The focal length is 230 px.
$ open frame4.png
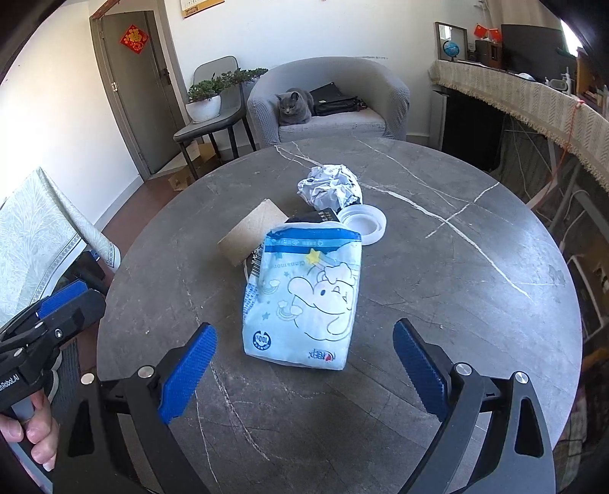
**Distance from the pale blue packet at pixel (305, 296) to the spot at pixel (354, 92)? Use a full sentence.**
The actual distance between the spot at pixel (354, 92) and the pale blue packet at pixel (305, 296) is close to 134.5 centimeters.

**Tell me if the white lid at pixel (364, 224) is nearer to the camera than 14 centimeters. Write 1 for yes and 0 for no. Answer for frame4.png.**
0

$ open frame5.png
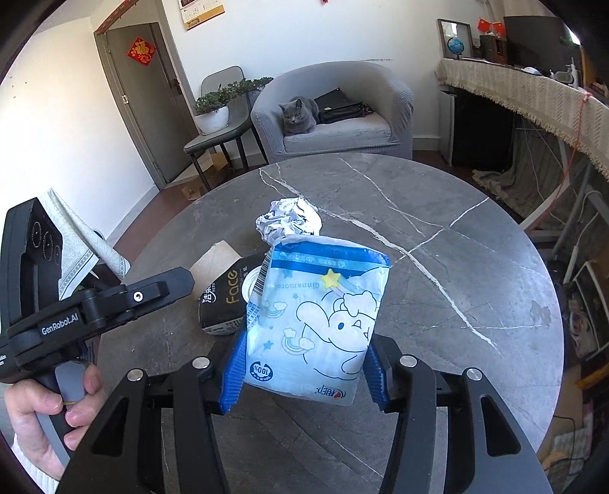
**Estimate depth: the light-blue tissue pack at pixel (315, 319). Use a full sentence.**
From where the picture was taken, the light-blue tissue pack at pixel (315, 319) is about 9.3 centimeters away.

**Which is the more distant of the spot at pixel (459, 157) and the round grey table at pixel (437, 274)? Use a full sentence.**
Measured from the camera, the farther of the spot at pixel (459, 157) and the round grey table at pixel (437, 274) is the spot at pixel (459, 157).

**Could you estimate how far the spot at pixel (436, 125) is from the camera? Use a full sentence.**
The spot at pixel (436, 125) lies at roughly 123.6 centimeters from the camera.

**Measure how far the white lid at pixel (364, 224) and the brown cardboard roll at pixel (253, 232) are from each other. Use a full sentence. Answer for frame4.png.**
The Euclidean distance from the white lid at pixel (364, 224) to the brown cardboard roll at pixel (253, 232) measures 9.0 centimeters.

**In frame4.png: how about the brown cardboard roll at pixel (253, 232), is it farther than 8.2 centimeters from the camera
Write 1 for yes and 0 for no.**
1

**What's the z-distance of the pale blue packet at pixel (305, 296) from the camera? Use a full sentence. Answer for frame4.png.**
From where the picture was taken, the pale blue packet at pixel (305, 296) is about 11.5 centimeters away.

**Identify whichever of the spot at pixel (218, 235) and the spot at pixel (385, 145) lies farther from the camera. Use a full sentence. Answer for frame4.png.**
Of the spot at pixel (218, 235) and the spot at pixel (385, 145), the more remote from the camera is the spot at pixel (385, 145).

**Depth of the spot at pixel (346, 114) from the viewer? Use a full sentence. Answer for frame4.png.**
The camera is separated from the spot at pixel (346, 114) by 94.5 centimeters.

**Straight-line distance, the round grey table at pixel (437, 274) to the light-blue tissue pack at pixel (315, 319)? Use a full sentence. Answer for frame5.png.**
A string stretched from the round grey table at pixel (437, 274) to the light-blue tissue pack at pixel (315, 319) would measure 12.1 centimeters.

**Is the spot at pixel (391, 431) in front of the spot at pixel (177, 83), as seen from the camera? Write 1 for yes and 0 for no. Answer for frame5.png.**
1

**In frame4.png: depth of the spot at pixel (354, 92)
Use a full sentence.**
From the lens, the spot at pixel (354, 92) is about 104.2 centimeters away.

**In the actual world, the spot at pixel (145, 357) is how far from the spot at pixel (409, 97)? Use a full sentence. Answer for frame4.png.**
The actual distance between the spot at pixel (145, 357) and the spot at pixel (409, 97) is close to 109.5 centimeters.

